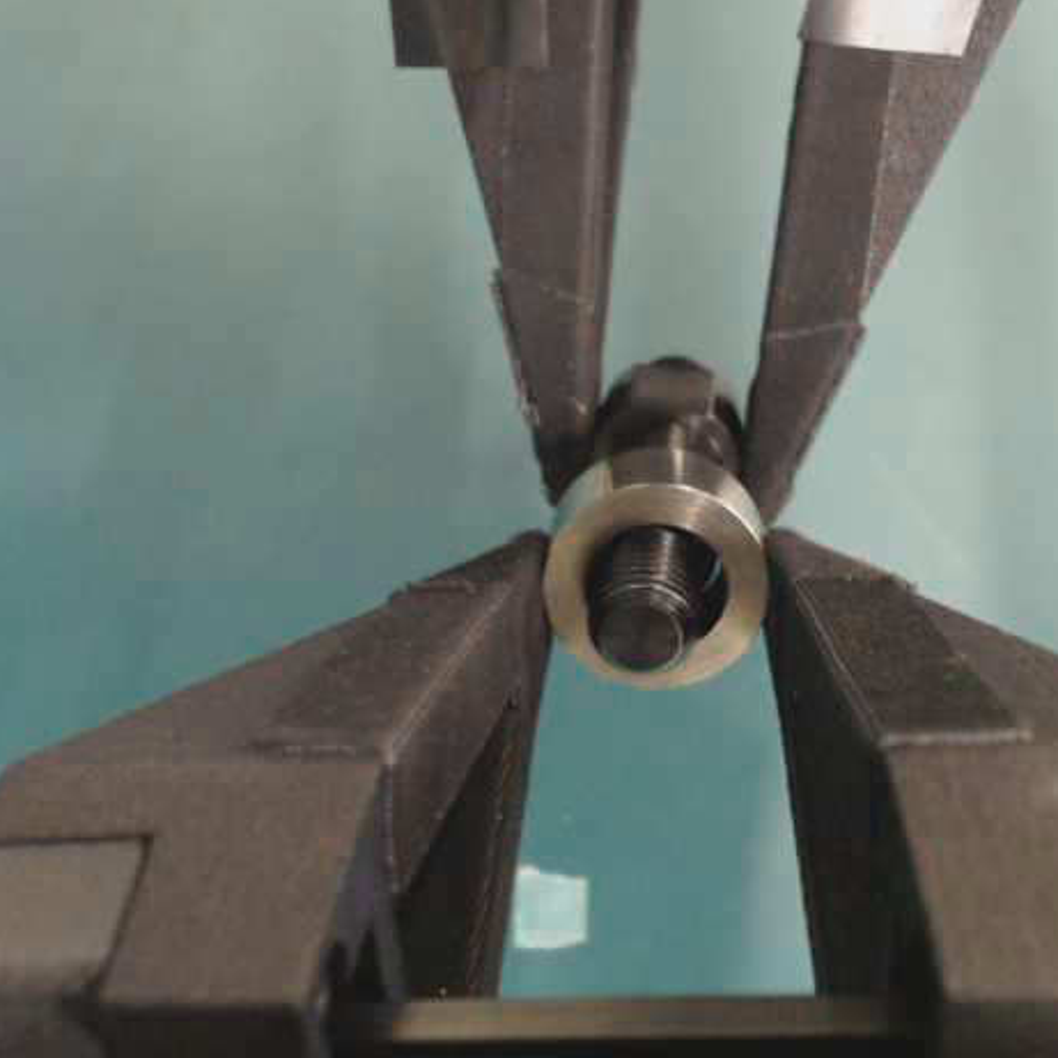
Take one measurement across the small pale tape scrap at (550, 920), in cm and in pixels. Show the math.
Physical size ≈ 1.3 cm
Edge pixels: (547, 951), (555, 873)
Apparent size = √((555 - 547)² + (951 - 873)²) = 78 px
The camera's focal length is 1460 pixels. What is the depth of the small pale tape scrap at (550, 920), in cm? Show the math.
Depth = focal length × physical size / apparent size = 1460 × 1.3 / 78 = 24.3 cm
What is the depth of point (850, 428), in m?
0.306
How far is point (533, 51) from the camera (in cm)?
17.3
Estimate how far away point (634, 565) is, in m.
0.159
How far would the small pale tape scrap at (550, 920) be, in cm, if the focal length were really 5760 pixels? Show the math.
Depth = focal length × physical size / apparent size = 5760 × 1.3 / 78 = 96.0 cm
